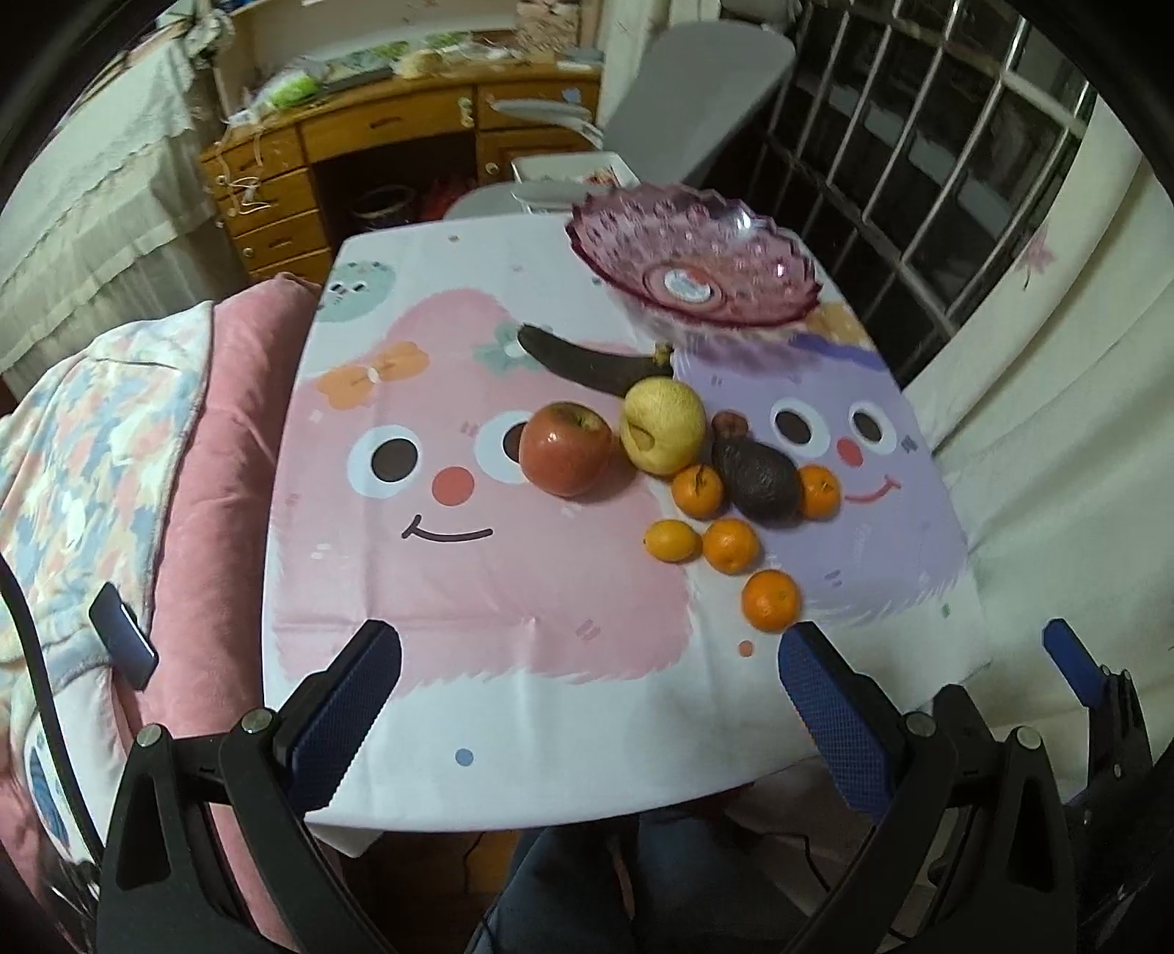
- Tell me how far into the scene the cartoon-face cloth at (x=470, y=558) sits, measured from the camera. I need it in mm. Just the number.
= 322
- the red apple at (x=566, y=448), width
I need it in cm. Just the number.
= 6.8
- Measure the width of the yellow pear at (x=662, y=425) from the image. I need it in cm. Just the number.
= 6.4
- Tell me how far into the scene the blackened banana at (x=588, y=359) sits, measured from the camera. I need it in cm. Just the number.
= 37.1
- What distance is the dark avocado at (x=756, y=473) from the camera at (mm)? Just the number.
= 316
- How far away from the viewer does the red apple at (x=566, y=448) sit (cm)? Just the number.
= 30.6
